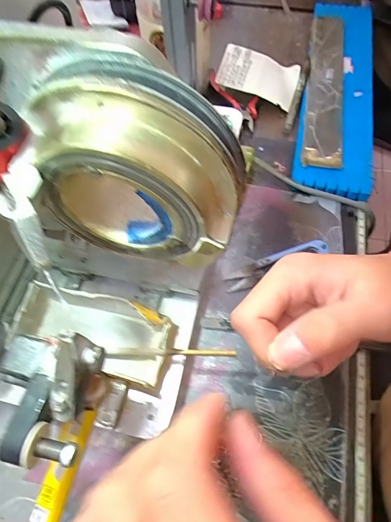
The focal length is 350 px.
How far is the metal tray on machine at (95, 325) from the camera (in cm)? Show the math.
Edges: (24, 296), (170, 361)
Actual size ≈ 12.4 cm
Apparent size = √((170 - 24)² + (361 - 296)²) = 160 px
Depth = focal length × actual size / apparent size = 350 × 12.4 / 160 = 27.1 cm
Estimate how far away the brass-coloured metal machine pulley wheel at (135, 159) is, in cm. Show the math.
Edges: (34, 160), (245, 160)
Actual size ≈ 10.9 cm
Apparent size = 245 - 34 = 211 px
Depth = focal length × actual size / apparent size = 350 × 10.9 / 211 = 18.1 cm
